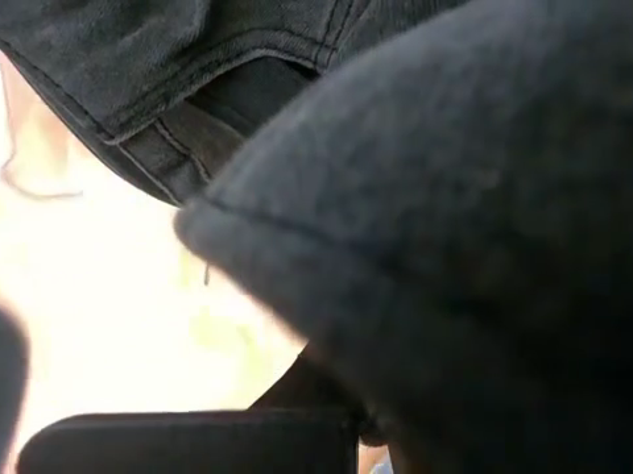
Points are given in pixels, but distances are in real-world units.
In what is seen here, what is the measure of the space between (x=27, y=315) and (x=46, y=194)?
117 mm

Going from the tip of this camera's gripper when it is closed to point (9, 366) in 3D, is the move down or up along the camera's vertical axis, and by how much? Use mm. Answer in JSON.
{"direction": "down", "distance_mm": 84}

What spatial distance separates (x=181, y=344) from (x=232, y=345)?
0.045m

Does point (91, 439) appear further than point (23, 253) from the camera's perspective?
No

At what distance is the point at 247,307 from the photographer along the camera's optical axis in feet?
1.304

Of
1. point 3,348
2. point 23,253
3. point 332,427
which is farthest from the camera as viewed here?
point 23,253

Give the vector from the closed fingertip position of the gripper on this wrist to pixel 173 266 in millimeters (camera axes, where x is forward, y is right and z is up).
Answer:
(291, -145, -8)

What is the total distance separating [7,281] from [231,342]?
203 mm

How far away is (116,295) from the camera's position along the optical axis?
383 millimetres

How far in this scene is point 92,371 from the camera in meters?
0.357

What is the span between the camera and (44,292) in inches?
14.73

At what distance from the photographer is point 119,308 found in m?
0.379

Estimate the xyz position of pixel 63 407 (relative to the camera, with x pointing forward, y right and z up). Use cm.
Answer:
(34.4, -20.6, -13.9)

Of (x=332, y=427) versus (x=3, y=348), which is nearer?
(x=332, y=427)

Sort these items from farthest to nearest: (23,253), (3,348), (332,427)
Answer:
(23,253) → (3,348) → (332,427)

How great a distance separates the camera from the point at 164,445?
3.6 cm

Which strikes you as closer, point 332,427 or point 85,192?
point 332,427

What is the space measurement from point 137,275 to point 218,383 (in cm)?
12.3

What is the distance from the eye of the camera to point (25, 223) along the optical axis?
39.4 centimetres

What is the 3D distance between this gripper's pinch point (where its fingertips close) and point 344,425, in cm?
7.2

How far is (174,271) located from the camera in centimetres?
39.9

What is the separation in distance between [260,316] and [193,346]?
65 millimetres

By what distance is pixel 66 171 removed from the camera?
1.370 ft

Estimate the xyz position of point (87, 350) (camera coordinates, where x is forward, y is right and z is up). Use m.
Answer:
(0.362, -0.195, -0.097)

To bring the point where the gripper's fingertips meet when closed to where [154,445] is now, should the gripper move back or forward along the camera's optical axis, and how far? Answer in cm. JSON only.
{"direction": "back", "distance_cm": 7.3}

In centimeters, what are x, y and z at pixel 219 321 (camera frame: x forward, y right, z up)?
(38.9, -8.8, -7.8)

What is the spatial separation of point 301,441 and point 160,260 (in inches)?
15.48
